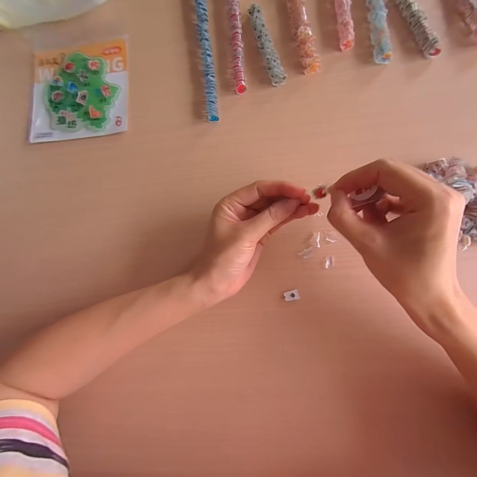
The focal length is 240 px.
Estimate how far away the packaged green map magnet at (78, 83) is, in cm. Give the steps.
Edge pixels: (78, 44), (78, 139)
Physical span ≈ 12.6 cm
Span in pixels = 139 - 44 = 95 px
Distance from the camera = focal length × physical span / span in pixels = 240 × 12.6 / 95 = 31.8 cm
